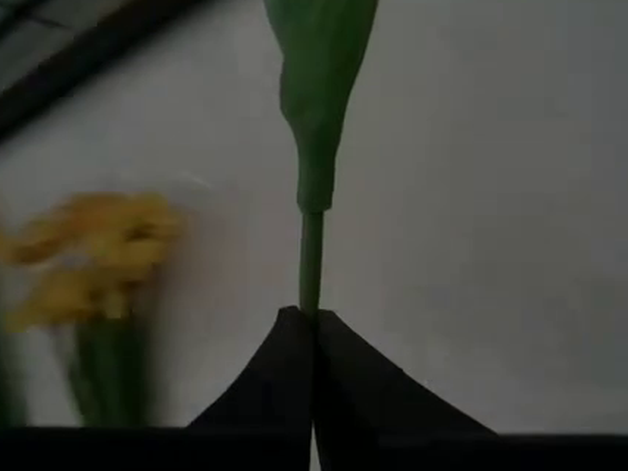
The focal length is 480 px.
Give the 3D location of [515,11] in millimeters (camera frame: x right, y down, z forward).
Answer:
(80, -90, 203)

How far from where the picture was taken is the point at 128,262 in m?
0.20

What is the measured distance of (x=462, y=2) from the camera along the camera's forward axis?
0.691 ft

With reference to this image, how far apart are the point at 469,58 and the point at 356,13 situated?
136 mm

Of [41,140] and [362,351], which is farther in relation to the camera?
[41,140]

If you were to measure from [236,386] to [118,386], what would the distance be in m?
0.21

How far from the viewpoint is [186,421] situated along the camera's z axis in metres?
0.25

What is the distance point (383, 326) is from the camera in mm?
218

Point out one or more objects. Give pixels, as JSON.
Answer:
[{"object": "slim green stem", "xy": [309, 259]}]

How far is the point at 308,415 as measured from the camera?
0.06 m

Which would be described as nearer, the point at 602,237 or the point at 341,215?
the point at 602,237

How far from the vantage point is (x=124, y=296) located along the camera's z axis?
229mm

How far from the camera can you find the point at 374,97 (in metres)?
0.22

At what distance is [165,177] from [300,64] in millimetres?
188

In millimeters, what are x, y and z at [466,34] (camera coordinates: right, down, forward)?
(63, -84, 209)

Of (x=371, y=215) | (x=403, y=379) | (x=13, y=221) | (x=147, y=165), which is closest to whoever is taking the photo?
(x=403, y=379)

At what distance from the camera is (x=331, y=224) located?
0.23 meters

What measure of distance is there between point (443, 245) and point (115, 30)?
21.3 centimetres
